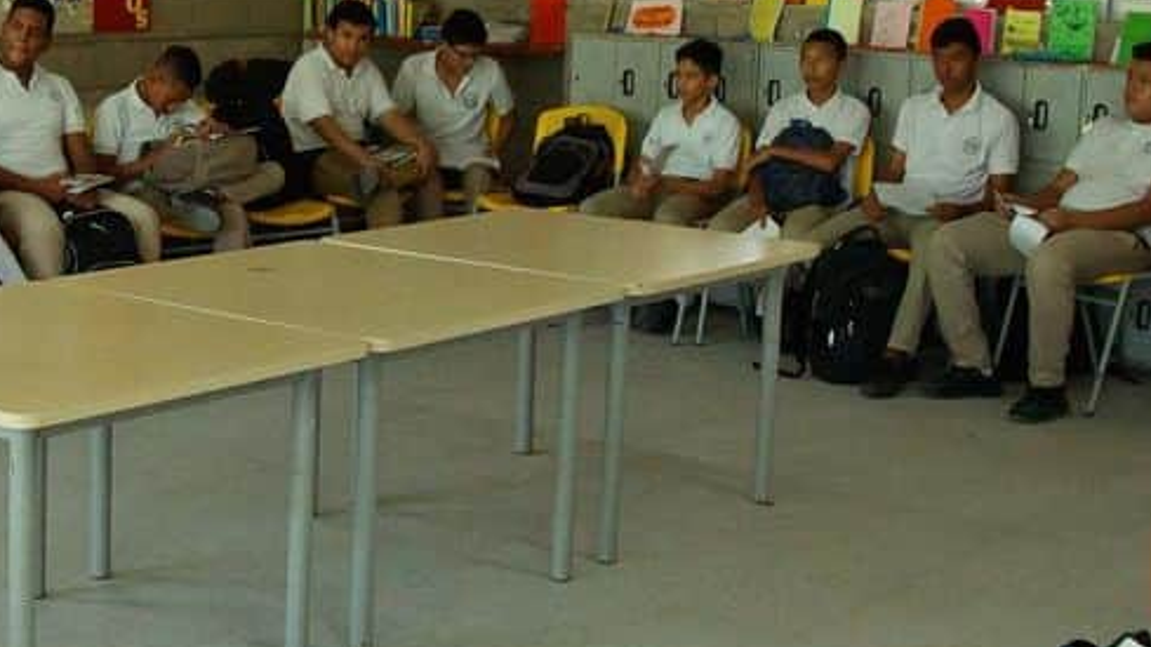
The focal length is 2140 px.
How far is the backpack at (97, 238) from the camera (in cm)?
741.0
